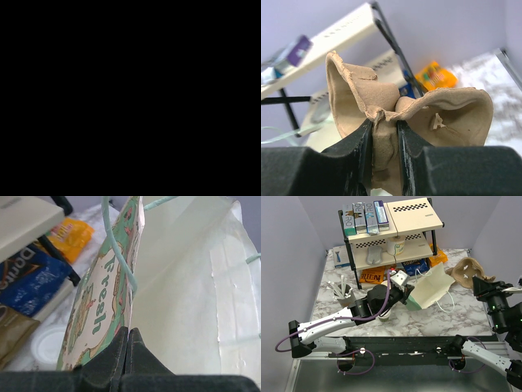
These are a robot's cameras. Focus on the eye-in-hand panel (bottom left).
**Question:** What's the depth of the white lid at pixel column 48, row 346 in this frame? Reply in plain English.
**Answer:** Around 44.5 cm.

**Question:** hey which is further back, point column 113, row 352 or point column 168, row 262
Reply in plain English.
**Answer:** It's point column 168, row 262.

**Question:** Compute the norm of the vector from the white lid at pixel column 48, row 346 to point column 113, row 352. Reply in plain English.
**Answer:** Straight line: 38.5 cm.

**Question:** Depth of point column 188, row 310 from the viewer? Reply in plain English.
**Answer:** It's 27.2 cm away.

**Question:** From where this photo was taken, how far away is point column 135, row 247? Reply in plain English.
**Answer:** Maybe 15.2 cm.

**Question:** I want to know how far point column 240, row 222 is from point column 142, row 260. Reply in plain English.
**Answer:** Best guess: 12.3 cm.

